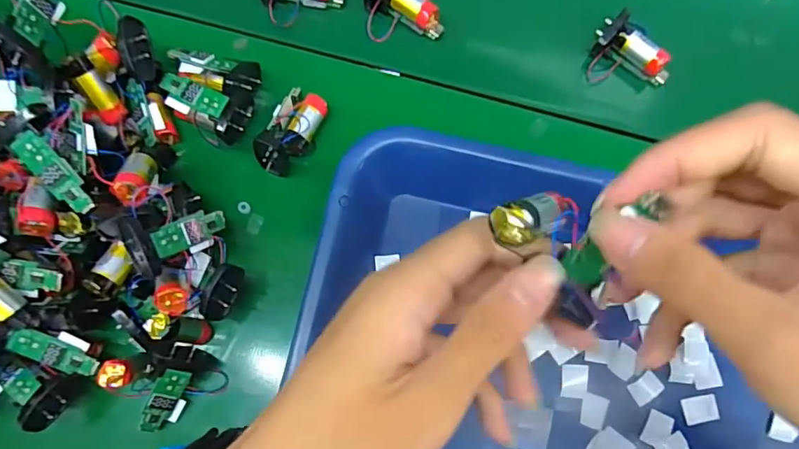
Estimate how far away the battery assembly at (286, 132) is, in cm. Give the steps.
Opposite edges: (316, 94), (265, 170)
True size ~ 5.7 cm
Apparent size = sqrt((316 - 265)**2 + (170 - 94)**2) = 92 px
Focal length ~ 490 px
Depth = focal length * true size / apparent size = 490 * 5.7 / 92 = 30.4 cm
